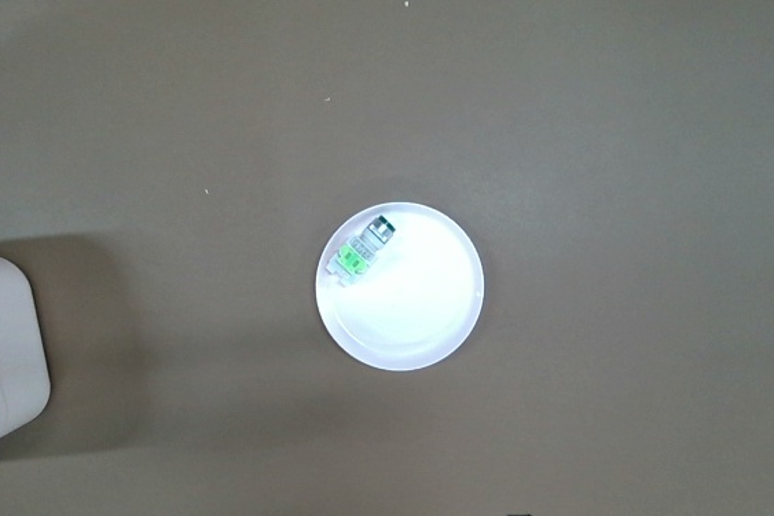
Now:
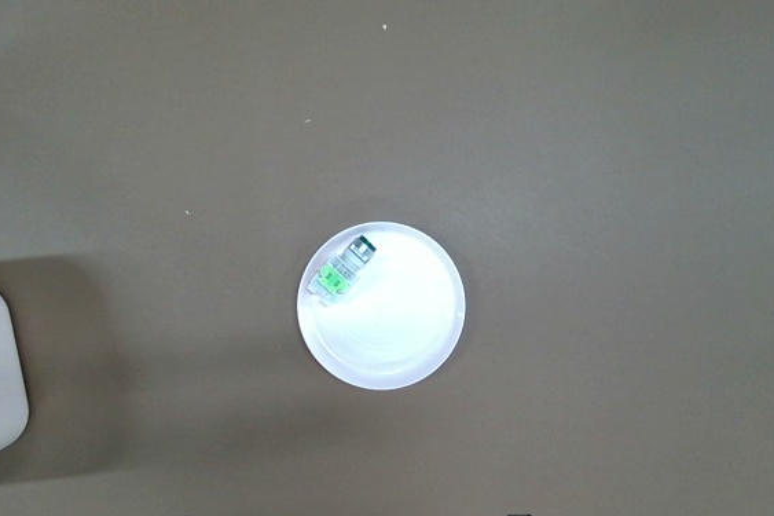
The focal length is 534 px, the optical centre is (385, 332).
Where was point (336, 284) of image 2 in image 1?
[354, 264]
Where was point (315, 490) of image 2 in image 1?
[331, 470]
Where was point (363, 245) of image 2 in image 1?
[382, 225]
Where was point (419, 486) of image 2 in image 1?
[435, 467]
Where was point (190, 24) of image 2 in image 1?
[210, 0]
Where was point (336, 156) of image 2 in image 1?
[356, 135]
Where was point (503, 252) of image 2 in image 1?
[523, 234]
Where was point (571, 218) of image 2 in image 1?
[592, 199]
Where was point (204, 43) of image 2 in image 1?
[224, 20]
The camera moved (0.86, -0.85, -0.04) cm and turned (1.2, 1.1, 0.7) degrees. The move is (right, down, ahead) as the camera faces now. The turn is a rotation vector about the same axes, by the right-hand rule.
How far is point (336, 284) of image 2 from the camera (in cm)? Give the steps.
In image 1: (354, 264)
Lens distortion: small
Without the rotation = (354, 264) rotated by (-1.2, -1.1, -0.7) degrees = (343, 276)
Parallax in y = 276 - 284 = -8 px, too small to triangulate
Depth ~ 56.8 cm
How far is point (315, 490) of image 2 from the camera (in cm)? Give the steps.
In image 1: (331, 470)
Lens distortion: small
Without the rotation = (331, 470) rotated by (-1.2, -1.1, -0.7) degrees = (322, 483)
Parallax in x = 322 - 315 = 7 px, too small to triangulate
Depth ~ 62.6 cm
